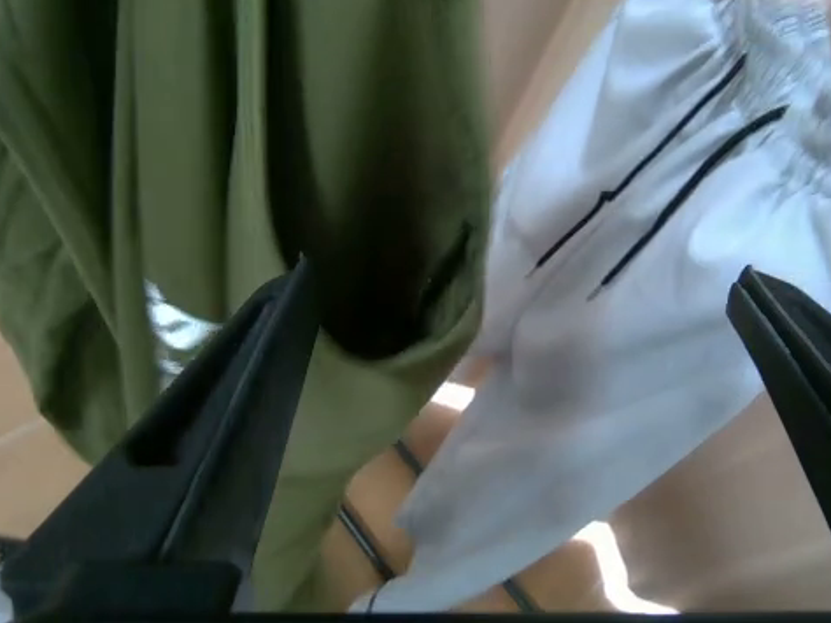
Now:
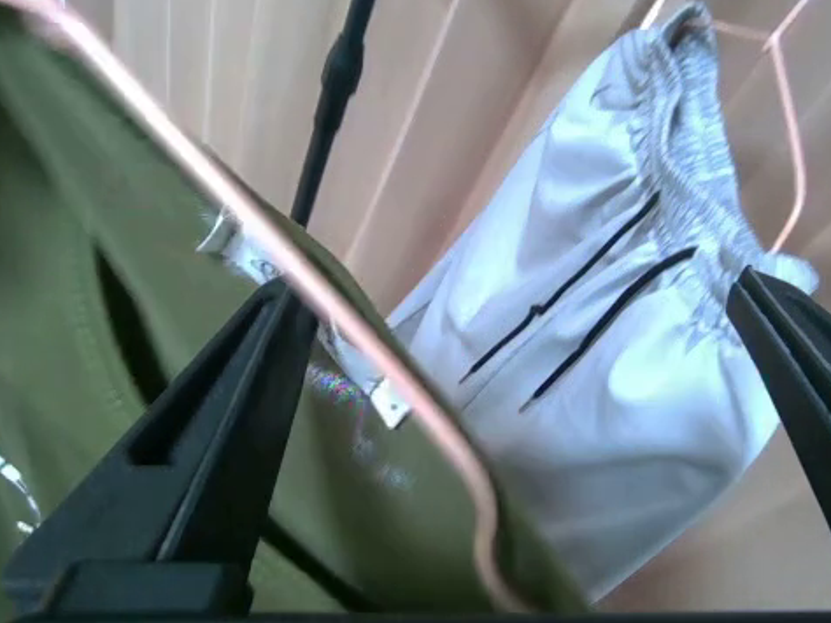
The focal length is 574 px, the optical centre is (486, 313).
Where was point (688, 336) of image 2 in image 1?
[775, 197]
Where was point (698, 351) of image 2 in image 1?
[787, 208]
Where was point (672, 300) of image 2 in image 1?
[759, 162]
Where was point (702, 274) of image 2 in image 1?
[793, 132]
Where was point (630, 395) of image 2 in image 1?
[712, 255]
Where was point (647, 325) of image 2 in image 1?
[732, 189]
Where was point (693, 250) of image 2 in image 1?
[783, 109]
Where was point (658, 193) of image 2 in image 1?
[744, 58]
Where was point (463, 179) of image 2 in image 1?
[520, 87]
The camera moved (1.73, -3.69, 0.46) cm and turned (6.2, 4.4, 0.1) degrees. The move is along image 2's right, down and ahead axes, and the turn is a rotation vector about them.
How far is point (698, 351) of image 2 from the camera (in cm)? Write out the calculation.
In image 1: (787, 208)
Lens distortion: small
Corrected for the turn = (787, 208) rotated by (-6.2, -4.4, -0.1) degrees = (729, 273)
Shift in y = 273 − 351 = -78 px
Pixels from centre = 273 − 313 = -40 px
Depth = (focal length × move down − pixels from centre × move ahead) ÷ shift = (574 × (-3.69) − (-40) × 0.46) ÷ (-78) = (-2118.06 − (-18.4)) ÷ (-78) = -2099.66 ÷ (-78) = 26.9 cm
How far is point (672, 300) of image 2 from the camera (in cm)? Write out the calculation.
In image 1: (759, 162)
Lens distortion: small
Corrected for the turn = (759, 162) rotated by (-6.2, -4.4, -0.1) degrees = (701, 230)
Shift in y = 230 − 300 = -70 px
Pixels from centre = 230 − 313 = -83 px
Depth = (focal length × move down − pixels from centre × move ahead) ÷ shift = (574 × (-3.69) − (-83) × 0.46) ÷ (-70) = (-2118.06 − (-38.18)) ÷ (-70) = -2079.88 ÷ (-70) = 29.7 cm
